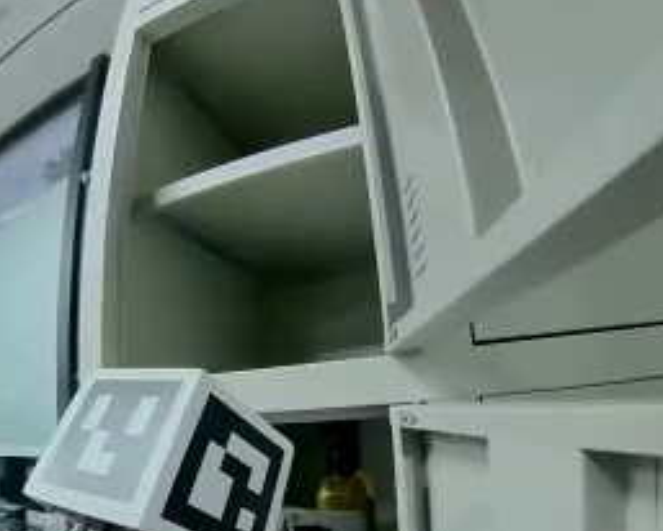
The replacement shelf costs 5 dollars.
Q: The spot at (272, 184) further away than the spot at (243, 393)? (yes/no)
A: yes
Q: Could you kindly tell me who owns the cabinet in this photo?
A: I'm sorry, but I can't tell from the photo who owns the cabinet.
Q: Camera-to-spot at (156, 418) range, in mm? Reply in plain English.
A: Depth: 125 mm.
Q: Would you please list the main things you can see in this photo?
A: I can see an open pale cabinet with a shelf, a cube with printed patterns, a yellow bottle-like object, and part of a dark-framed panel on the left.
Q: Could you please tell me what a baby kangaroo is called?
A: A baby kangaroo is called a joey.
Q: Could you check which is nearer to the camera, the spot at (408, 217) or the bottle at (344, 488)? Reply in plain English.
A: It's the spot at (408, 217).
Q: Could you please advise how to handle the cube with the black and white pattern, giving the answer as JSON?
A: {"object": "patterned cube", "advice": "Please hold it gently by its edges and avoid scratching or covering the printed patterns."}
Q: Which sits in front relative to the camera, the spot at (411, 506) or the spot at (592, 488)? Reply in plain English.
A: It's the spot at (592, 488).
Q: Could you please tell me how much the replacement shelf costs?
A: The replacement shelf costs 5 dollars.
